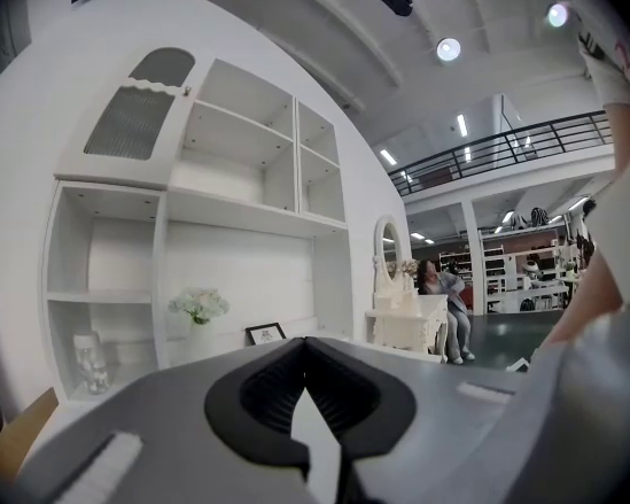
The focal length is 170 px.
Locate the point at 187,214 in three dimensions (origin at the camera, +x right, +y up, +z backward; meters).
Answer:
(-0.397, 0.121, -0.458)

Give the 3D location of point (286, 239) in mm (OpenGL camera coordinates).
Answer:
(-140, 62, -836)

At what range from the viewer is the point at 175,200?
1.186 feet

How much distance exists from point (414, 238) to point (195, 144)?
680.3 cm

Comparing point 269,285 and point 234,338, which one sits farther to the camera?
point 269,285

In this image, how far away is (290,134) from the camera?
638 mm

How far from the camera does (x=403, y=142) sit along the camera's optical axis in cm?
480.3

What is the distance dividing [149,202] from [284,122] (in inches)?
26.42

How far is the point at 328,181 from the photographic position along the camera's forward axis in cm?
86.4

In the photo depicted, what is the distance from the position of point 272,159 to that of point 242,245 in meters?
0.404

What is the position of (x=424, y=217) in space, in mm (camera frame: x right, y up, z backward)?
(3249, 1029, -4679)

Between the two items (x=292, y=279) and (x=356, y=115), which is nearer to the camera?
(x=292, y=279)

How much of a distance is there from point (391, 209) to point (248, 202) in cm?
191.4

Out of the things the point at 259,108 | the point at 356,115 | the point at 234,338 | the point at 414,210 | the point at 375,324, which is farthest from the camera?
the point at 356,115

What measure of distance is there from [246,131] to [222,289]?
59.8cm

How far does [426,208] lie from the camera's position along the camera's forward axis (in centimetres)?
387.3

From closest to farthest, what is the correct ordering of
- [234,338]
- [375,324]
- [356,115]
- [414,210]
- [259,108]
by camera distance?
[234,338]
[259,108]
[375,324]
[414,210]
[356,115]

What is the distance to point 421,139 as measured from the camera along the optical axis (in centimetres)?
447.8

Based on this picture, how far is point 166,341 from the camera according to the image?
418mm

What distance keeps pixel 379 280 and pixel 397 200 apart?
1.382m

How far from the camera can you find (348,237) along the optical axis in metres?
0.786

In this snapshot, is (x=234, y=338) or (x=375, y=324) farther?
(x=375, y=324)

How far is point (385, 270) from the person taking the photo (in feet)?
4.837
